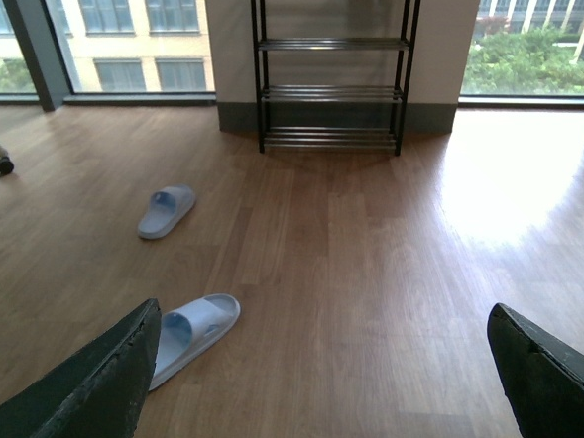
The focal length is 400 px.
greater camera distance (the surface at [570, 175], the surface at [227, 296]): the surface at [570, 175]
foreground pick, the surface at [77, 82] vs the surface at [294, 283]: the surface at [294, 283]
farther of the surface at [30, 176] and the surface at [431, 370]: the surface at [30, 176]
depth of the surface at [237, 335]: 0.733 m
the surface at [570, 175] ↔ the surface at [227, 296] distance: 1.195 m
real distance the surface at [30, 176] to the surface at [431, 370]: 1.328 m
